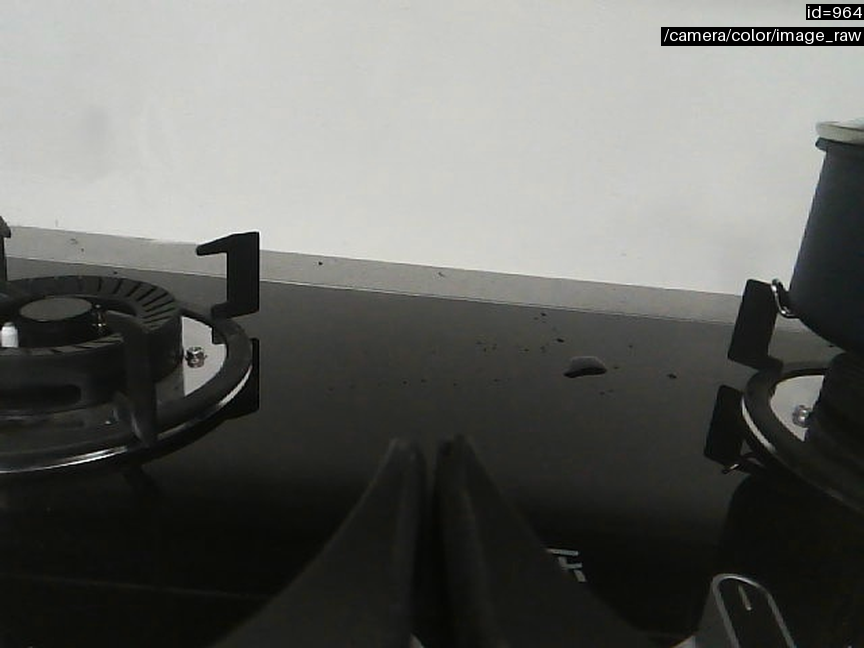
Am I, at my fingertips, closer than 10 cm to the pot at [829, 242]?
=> no
